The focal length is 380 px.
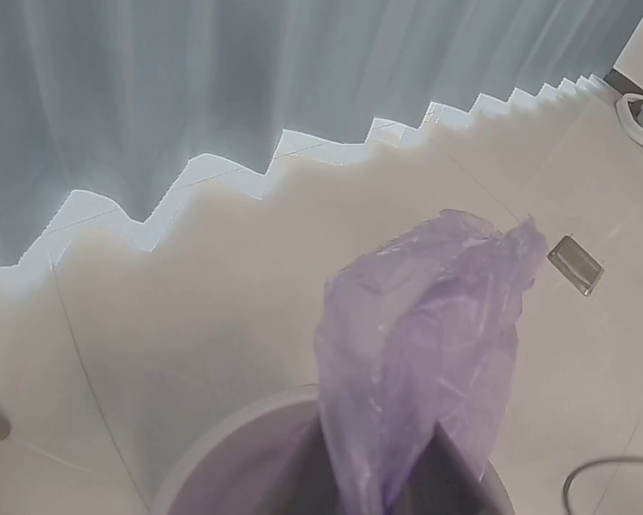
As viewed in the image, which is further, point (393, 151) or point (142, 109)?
point (393, 151)

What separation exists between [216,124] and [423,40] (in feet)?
1.382

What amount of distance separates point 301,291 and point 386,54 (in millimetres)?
408

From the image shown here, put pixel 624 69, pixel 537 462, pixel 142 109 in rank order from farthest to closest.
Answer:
pixel 624 69, pixel 537 462, pixel 142 109

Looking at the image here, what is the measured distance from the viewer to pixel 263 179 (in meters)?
0.670

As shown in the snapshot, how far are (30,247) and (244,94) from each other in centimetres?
39.9

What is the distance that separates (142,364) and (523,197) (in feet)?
2.646

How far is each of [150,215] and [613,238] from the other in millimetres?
991

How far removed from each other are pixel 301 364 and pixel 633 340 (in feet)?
2.118

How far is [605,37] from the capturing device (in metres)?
1.058

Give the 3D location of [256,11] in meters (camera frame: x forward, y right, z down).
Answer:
(0.416, -0.091, -0.308)

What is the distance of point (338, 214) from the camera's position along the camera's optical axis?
658mm

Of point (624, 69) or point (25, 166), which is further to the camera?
point (624, 69)

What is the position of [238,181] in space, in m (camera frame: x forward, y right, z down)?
(0.658, -0.148, -0.131)

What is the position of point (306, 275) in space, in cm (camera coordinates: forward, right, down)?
(58.1, -2.2, 2.8)

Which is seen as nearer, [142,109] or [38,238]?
[142,109]

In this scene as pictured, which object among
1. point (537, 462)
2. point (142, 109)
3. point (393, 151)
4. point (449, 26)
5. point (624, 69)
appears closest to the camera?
point (142, 109)

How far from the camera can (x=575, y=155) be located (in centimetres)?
95.1

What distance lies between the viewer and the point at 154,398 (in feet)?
1.456

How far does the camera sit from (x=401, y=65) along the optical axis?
2.174 ft

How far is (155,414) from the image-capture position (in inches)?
17.05

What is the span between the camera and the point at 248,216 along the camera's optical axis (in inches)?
24.46

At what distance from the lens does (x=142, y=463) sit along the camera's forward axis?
0.399 m
